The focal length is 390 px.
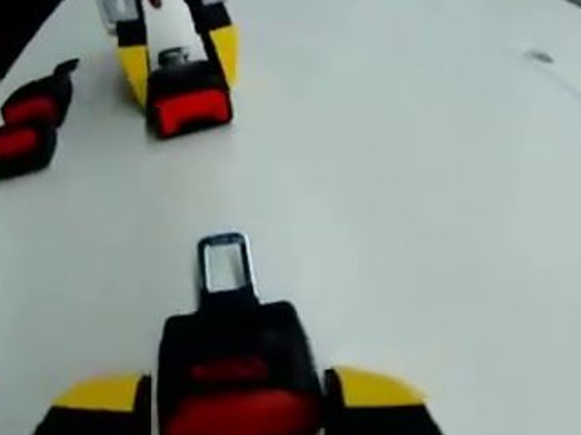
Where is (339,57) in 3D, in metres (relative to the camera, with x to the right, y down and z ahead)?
(0.049, -0.143, 0.325)

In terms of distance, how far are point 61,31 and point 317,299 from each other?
0.571m

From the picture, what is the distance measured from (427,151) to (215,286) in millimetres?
151

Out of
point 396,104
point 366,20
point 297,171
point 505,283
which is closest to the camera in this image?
point 505,283

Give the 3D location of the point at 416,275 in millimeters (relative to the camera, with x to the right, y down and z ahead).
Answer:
(56, 26, 163)

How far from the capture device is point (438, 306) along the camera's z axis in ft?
0.496

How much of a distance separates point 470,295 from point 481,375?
3.7 cm

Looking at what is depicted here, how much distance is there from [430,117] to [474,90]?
0.078m

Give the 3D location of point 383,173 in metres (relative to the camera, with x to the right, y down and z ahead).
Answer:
(0.052, -0.024, 0.209)

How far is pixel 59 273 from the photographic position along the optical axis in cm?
15.8

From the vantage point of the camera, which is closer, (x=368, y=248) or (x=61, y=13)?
(x=368, y=248)

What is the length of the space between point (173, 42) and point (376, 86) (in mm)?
224

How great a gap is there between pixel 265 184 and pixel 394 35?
0.913ft

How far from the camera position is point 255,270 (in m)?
0.165

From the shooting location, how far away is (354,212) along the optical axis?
0.622 ft

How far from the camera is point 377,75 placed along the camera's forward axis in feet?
0.980

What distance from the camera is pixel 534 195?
0.198 m

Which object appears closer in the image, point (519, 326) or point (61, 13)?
point (519, 326)

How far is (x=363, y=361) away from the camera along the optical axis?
13.5 cm

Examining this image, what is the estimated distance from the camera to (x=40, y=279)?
156 mm

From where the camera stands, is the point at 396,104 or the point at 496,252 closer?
the point at 496,252

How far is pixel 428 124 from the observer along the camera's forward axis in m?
0.247

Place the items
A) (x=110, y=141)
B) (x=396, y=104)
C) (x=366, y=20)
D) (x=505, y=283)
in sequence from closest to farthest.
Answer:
(x=505, y=283), (x=110, y=141), (x=396, y=104), (x=366, y=20)
